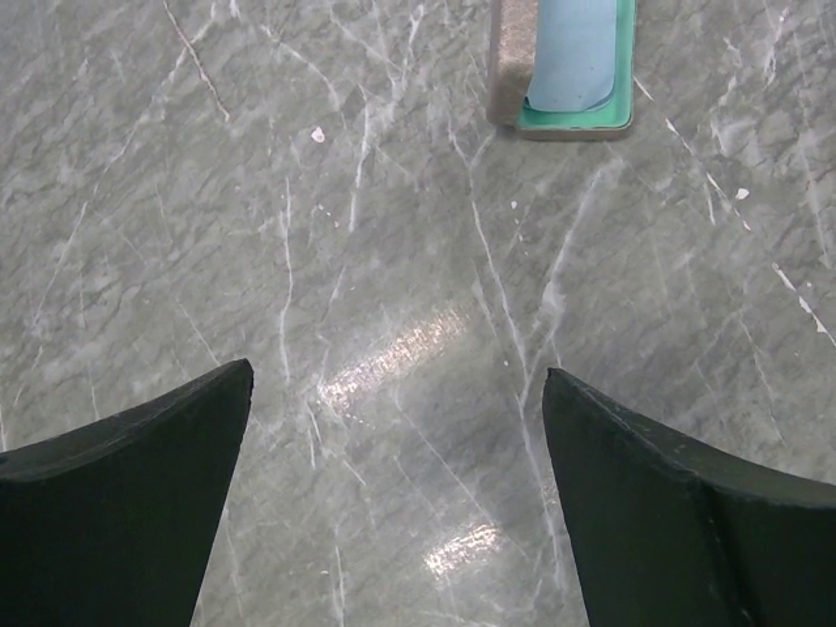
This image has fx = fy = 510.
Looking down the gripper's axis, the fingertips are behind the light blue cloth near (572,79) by 9 inches.
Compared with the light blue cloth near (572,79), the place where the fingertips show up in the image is lower.
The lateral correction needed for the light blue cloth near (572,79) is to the right.
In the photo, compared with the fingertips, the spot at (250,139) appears higher.
